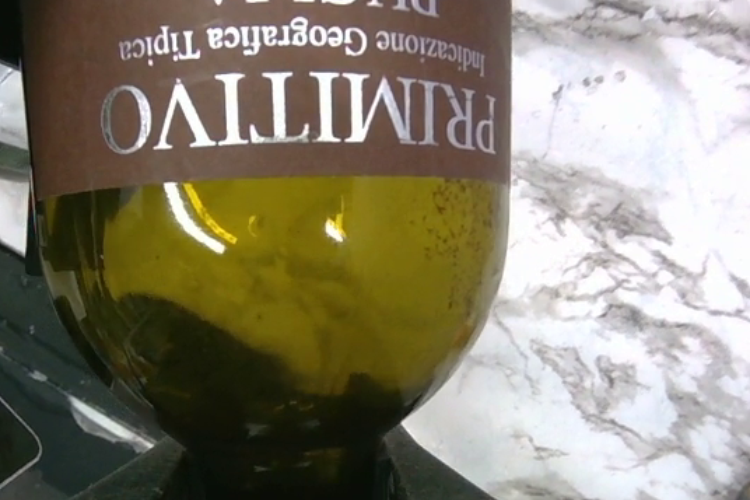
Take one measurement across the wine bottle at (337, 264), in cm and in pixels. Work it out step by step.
Actual size ~ 7.4 cm
Endpoints: (45, 264), (501, 264)
Apparent size = 501 - 45 = 456 px
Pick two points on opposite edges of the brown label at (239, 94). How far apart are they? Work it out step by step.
Actual size ~ 7.7 cm
Endpoints: (25, 94), (510, 94)
Apparent size = 510 - 25 = 485 px
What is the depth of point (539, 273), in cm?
36.6
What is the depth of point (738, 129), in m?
0.348
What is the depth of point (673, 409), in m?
0.367
